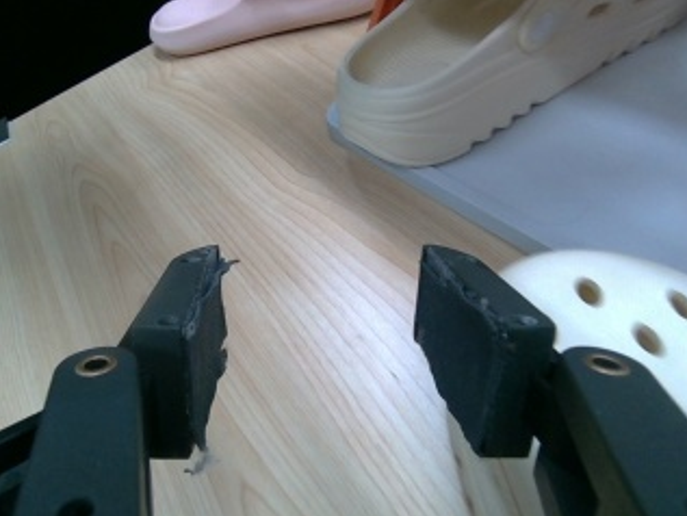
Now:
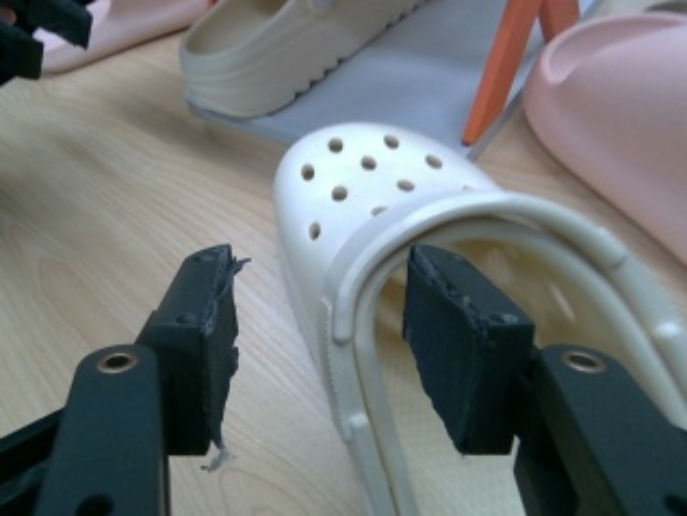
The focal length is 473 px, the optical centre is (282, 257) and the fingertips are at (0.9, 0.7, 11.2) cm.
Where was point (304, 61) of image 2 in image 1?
[493, 107]
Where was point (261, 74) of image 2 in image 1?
[438, 120]
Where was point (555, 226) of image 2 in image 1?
out of view
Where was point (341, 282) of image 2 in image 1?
out of view
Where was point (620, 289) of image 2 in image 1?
out of view
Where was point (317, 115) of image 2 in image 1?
[496, 178]
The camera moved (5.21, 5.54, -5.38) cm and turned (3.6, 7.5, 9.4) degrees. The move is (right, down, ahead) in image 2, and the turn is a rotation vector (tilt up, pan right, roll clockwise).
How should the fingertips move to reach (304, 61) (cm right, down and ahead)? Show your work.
Same point in image 1: (493, 107)
Lens distortion: small
With the camera's turn undone = (493, 107) rotated by (-3.6, -7.5, -9.4) degrees = (397, 119)
Shift in x = 397 − 304 = 93 px
Pixels from centre = 397 − 282 = 115 px
Depth = (focal length × move right − pixels from centre × move ahead) ÷ shift = (473 × 5.21 − 115 × (-5.38)) ÷ 93 = (2464.33 − (-618.7)) ÷ 93 = 3083.03 ÷ 93 = 33.2 cm
Right of the camera = (x − centre x) × depth ÷ focal length = (304 − 282) × 33.2 ÷ 473 = 1.5 cm
Down from the camera = (y − centre y) × depth ÷ focal length = (61 − 257) × 33.2 ÷ 473 = -13.8 cm
Offset = (right, down, depth) − fingertips = (1.5, -13.8, 33.2) − (0.9, 0.7, 11.2) = (0.6, -14.5, 22.0) cm
Between the fingers? no
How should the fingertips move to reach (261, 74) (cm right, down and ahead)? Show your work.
Same point in image 1: (438, 120)
Lens distortion: small
With the camera's turn undone = (438, 120) rotated by (-3.6, -7.5, -9.4) degrees = (349, 138)
Shift in x = 349 − 261 = 88 px
Pixels from centre = 349 − 282 = 67 px
Depth = (focal length × move right − pixels from centre × move ahead) ÷ shift = (473 × 5.21 − 67 × (-5.38)) ÷ 88 = (2464.33 − (-360.46)) ÷ 88 = 2824.79 ÷ 88 = 32.1 cm
Right of the camera = (x − centre x) × depth ÷ focal length = (261 − 282) × 32.1 ÷ 473 = -1.4 cm
Down from the camera = (y − centre y) × depth ÷ focal length = (74 − 257) × 32.1 ÷ 473 = -12.4 cm
Offset = (right, down, depth) − fingertips = (-1.4, -12.4, 32.1) − (0.9, 0.7, 11.2) = (-2.3, -13.1, 20.9) cm
Between the fingers? no
